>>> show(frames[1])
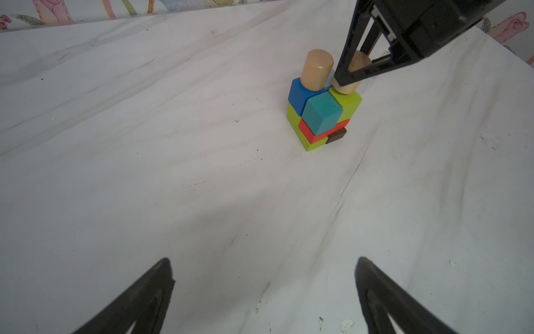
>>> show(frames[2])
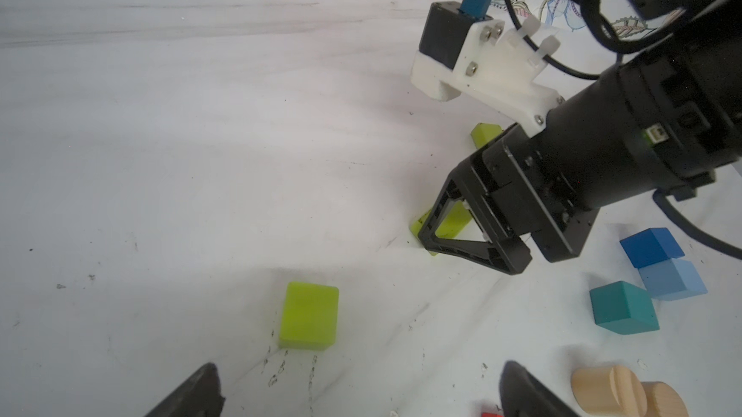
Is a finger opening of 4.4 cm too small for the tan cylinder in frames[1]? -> no
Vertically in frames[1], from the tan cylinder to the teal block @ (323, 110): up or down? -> down
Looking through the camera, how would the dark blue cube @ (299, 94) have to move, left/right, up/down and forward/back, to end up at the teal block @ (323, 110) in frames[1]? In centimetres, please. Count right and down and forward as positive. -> 2.4, 2.2, -1.6
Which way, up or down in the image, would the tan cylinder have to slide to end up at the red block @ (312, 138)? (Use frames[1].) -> down
